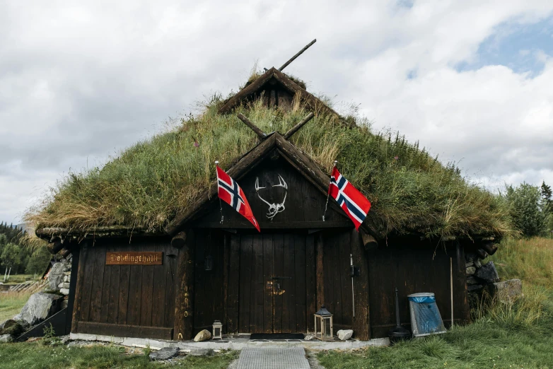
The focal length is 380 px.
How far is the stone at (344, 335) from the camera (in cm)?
666.4
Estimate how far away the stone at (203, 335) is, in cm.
670.7
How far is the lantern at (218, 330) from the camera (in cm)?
698.8
